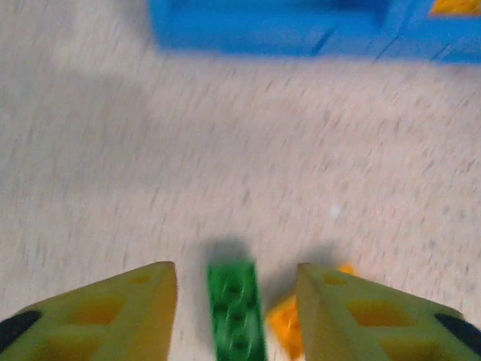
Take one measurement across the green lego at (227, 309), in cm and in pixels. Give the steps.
Actual size ≈ 3.1 cm
Opposite edges: (209, 312), (261, 306)
Size in the image = √((261 − 209)² + (312 − 306)²) = 52 px
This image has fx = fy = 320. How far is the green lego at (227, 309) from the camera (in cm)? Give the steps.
Depth = focal length × actual size ÷ size in the image = 320 × 3.1 ÷ 52 = 19.1 cm
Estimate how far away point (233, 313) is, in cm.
19.5
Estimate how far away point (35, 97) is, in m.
0.24
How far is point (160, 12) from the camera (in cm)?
18.7
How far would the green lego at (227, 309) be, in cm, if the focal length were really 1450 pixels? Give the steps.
Depth = focal length × actual size ÷ size in the image = 1450 × 3.1 ÷ 52 = 86.4 cm
